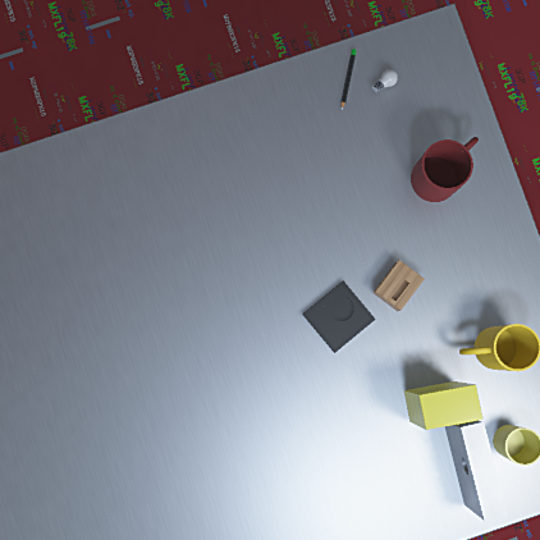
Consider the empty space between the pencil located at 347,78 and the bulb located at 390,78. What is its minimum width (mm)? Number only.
37
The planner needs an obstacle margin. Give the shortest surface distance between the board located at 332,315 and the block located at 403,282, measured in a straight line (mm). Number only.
24
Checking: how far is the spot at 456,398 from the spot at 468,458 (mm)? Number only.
89
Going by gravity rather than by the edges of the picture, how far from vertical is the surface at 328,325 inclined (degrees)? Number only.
89
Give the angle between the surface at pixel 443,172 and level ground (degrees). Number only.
0
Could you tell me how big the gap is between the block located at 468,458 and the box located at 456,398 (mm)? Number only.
6
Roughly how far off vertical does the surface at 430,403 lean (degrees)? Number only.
90
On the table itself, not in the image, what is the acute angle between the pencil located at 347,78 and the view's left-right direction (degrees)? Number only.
78
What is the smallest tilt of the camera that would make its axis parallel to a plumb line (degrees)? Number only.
7
